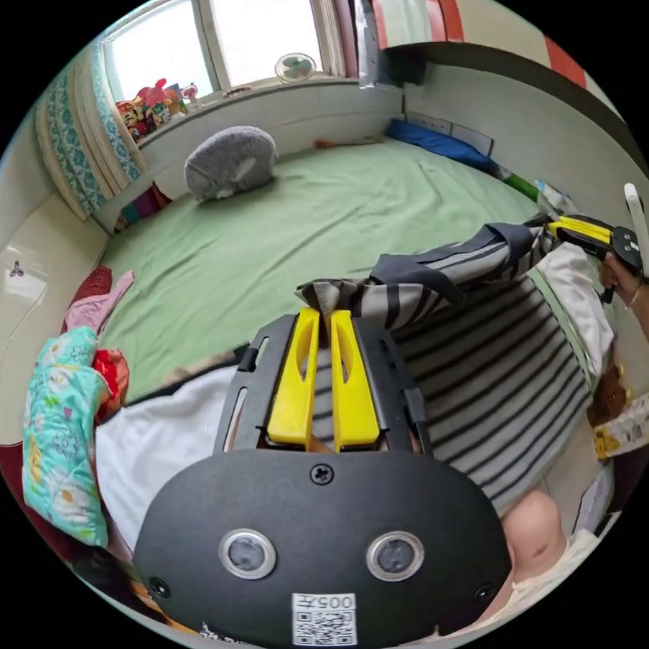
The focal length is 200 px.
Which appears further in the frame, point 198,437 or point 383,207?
point 383,207

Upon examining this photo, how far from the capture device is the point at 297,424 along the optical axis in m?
0.066

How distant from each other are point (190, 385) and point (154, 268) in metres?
0.630

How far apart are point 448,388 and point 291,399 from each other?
30.4 centimetres

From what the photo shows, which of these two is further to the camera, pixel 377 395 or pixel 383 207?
pixel 383 207

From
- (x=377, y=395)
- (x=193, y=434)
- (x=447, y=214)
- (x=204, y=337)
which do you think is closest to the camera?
(x=377, y=395)

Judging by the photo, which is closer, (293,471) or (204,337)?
(293,471)

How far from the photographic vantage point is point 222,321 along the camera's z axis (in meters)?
0.408

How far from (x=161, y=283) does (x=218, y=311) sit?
1.068 ft

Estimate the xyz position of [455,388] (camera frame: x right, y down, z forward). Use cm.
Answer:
(21.2, 10.5, 27.6)

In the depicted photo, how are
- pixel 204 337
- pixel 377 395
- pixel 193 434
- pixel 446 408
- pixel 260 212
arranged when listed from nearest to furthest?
pixel 377 395 → pixel 193 434 → pixel 446 408 → pixel 204 337 → pixel 260 212

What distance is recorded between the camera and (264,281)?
1.472 feet

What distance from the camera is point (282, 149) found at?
3.117 ft

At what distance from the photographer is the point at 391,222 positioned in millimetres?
508

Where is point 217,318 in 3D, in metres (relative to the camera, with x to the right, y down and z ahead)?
(-0.238, -0.013, 0.414)

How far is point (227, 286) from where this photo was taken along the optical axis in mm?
459

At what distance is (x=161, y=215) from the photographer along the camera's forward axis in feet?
2.798

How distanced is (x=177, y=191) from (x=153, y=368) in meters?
1.212

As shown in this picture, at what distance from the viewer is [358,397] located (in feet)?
0.247

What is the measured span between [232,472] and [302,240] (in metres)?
0.535

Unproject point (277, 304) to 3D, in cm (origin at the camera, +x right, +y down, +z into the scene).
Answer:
(-9.7, -4.3, 40.8)

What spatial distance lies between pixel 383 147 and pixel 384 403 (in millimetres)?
1407

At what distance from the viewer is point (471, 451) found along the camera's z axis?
0.226 m
